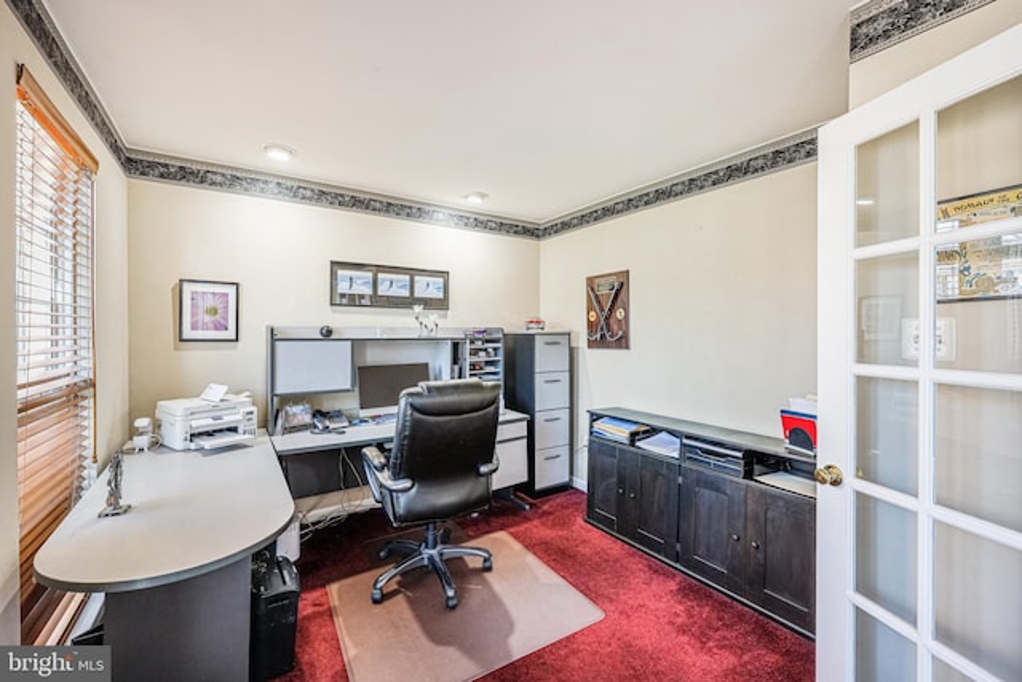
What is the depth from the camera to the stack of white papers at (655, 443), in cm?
276.6
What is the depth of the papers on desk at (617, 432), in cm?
301.8
